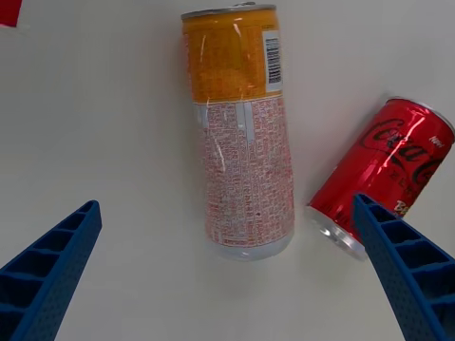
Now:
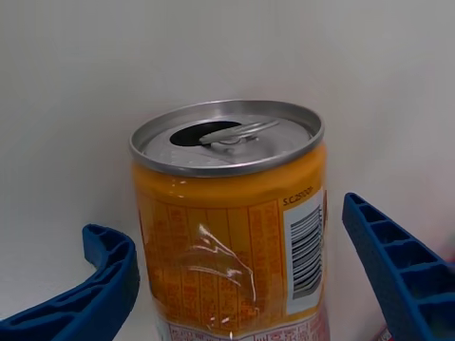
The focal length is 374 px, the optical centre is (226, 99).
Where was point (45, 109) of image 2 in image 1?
[125, 18]
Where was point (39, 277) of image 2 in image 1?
[114, 124]
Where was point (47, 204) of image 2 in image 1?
[122, 76]
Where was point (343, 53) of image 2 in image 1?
[284, 0]
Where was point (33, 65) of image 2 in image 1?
out of view
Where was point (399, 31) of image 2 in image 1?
out of view
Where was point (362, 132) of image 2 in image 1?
[298, 47]
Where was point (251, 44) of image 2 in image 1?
out of view
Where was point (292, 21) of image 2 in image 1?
out of view
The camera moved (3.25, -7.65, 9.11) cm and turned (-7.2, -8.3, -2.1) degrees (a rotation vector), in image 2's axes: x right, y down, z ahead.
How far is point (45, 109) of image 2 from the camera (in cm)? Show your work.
In image 1: (125, 18)
Lens distortion: small
Corrected for the turn = (125, 18) rotated by (7.2, 8.3, 2.1) degrees = (183, -33)
Parallax in y = -33 - 109 = -142 px
Pixels from centre = -33 - 99 = -132 px
Depth = (focal length × move down - pixels from centre × move ahead) / parallax = (374 × (-7.65) - (-132) × 9.11) / (-142) = (-2861.1 - (-1202.52)) / (-142) = -1658.58 / (-142) = 11.7 cm
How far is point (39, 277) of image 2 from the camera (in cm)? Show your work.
In image 1: (114, 124)
Lens distortion: small
Corrected for the turn = (114, 124) rotated by (7.2, 8.3, 2.1) degrees = (171, 74)
Parallax in y = 74 - 277 = -203 px
Pixels from centre = 74 - 99 = -25 px
Depth = (focal length × move down - pixels from centre × move ahead) / parallax = (374 × (-7.65) - (-25) × 9.11) / (-203) = (-2861.1 - (-227.75)) / (-203) = -2633.35 / (-203) = 13.0 cm
